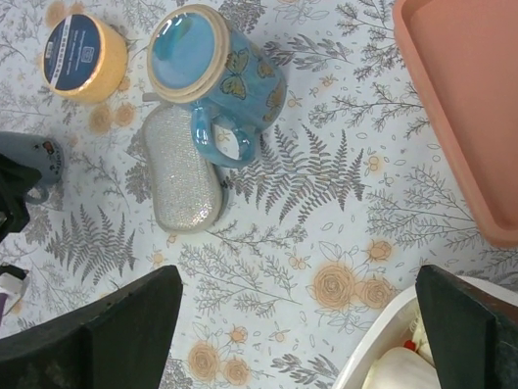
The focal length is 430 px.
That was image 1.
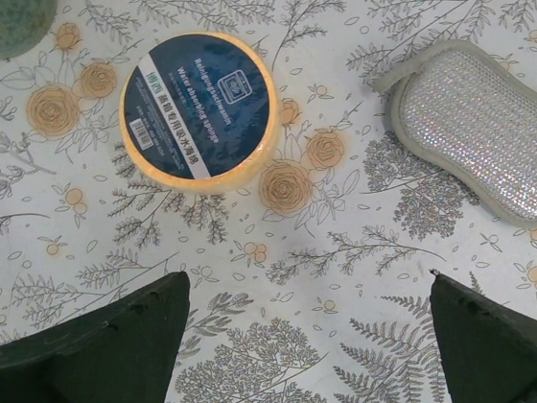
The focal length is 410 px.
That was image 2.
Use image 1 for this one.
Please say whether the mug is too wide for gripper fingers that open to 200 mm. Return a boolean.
False
